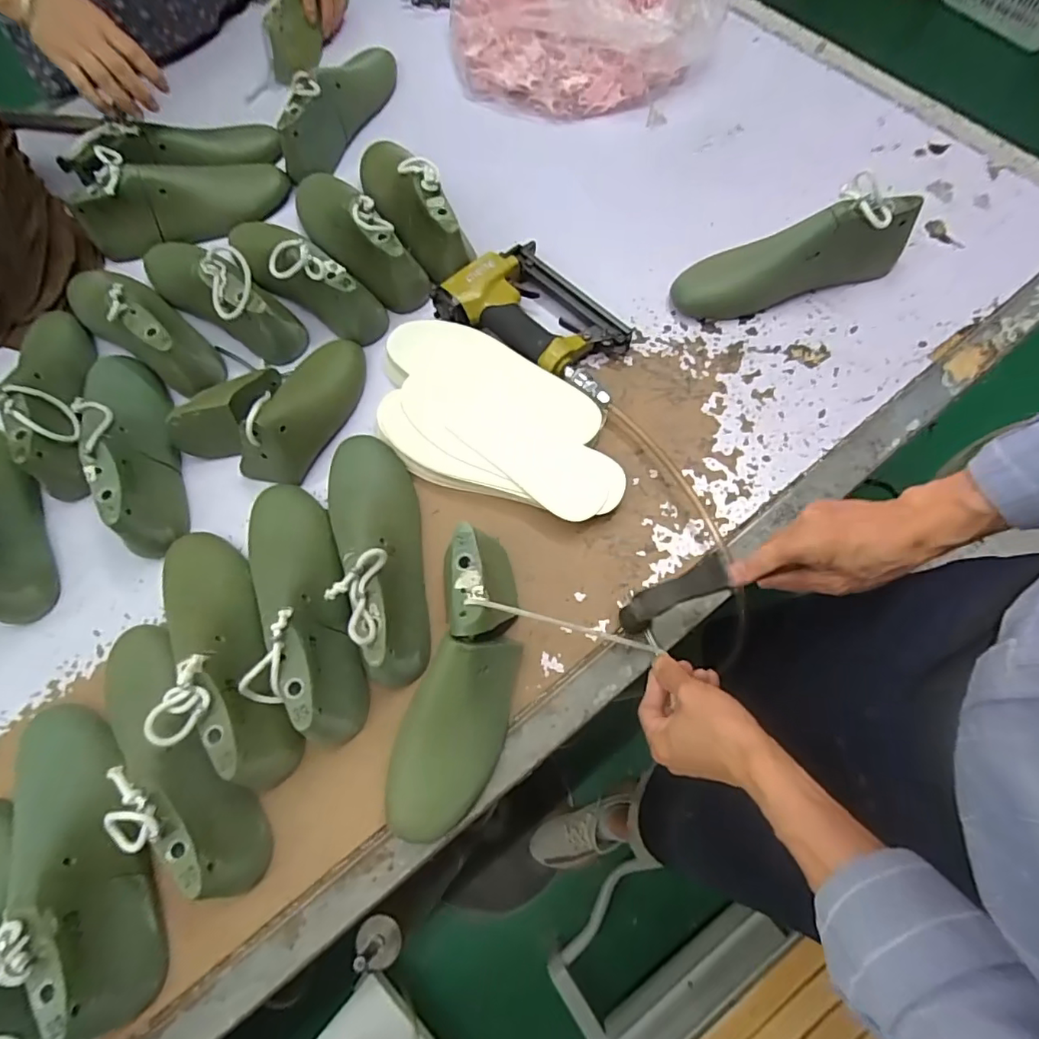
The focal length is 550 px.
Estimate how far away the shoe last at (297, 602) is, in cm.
49.2
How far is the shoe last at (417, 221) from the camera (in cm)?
65.6
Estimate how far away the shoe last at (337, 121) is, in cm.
74.3
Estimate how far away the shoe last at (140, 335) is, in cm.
61.4
